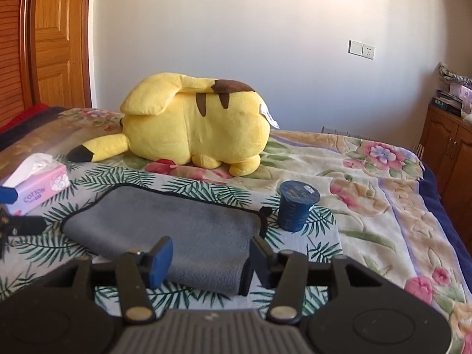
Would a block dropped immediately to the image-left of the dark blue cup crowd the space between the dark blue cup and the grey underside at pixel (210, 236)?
Yes.
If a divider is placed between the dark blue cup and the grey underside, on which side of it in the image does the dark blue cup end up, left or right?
Right.
